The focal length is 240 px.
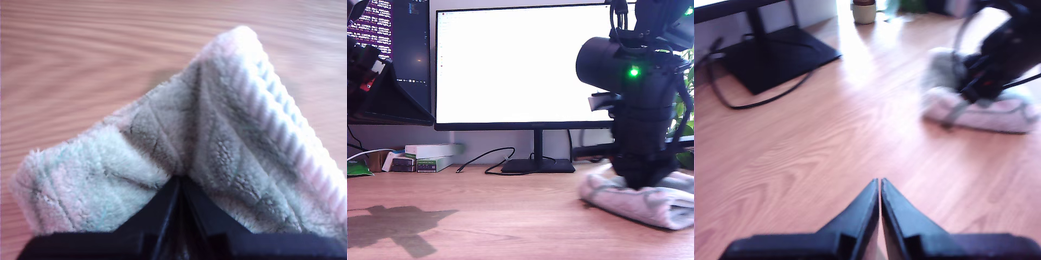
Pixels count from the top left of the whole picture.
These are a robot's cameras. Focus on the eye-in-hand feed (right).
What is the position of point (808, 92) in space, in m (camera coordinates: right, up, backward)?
(-0.100, 0.064, -0.388)

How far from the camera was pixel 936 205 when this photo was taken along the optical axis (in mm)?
250

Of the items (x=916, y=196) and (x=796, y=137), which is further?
(x=796, y=137)

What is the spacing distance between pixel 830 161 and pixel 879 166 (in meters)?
0.059

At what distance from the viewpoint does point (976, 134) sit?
323 mm

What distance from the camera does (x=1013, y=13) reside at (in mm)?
251

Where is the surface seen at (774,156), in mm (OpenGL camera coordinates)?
(-116, -29, -296)

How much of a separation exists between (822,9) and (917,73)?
0.306 m

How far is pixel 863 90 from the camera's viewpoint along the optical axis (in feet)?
1.289

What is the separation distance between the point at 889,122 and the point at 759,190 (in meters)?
0.181

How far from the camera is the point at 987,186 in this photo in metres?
0.267

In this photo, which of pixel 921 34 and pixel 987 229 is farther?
pixel 921 34

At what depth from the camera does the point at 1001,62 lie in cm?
28.3

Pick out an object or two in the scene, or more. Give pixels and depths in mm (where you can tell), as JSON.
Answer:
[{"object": "looping cable", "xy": [755, 104]}, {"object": "monitor stand", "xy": [770, 54], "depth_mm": 454}, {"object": "towel", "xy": [987, 114], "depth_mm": 312}]

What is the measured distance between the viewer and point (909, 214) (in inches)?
3.59

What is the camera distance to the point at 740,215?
24.3cm

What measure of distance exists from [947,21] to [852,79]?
0.323 m

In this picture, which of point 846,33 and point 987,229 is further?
point 846,33
